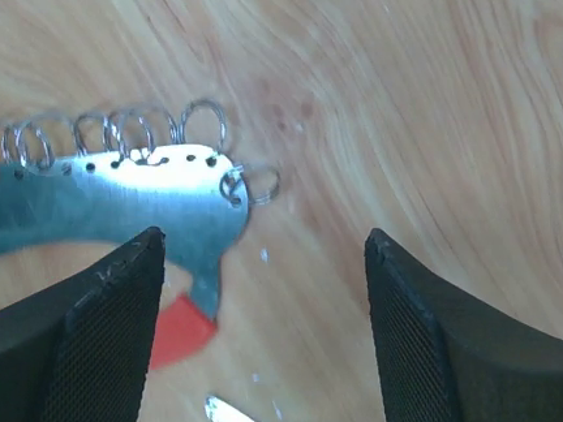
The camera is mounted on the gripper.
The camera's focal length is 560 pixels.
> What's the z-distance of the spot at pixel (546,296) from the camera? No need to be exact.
approx. 210 millimetres
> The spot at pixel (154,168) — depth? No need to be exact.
approx. 220 millimetres
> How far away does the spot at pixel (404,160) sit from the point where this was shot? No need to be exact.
approx. 213 millimetres
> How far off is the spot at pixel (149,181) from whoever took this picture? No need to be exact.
approx. 220 millimetres
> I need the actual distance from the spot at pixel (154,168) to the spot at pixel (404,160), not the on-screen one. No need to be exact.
approx. 97 millimetres
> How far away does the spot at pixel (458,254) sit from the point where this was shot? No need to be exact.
approx. 212 millimetres
